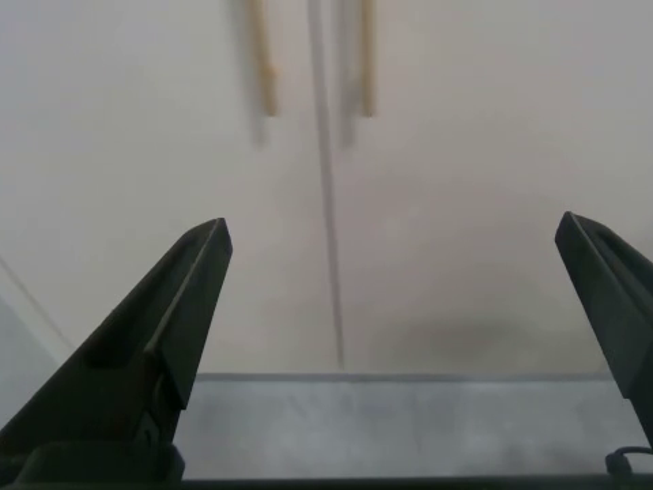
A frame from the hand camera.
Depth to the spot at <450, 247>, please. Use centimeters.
47.8 centimeters.
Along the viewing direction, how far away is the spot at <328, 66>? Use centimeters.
34.4 centimeters.
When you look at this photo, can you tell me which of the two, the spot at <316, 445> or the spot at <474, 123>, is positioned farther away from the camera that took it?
The spot at <316, 445>.
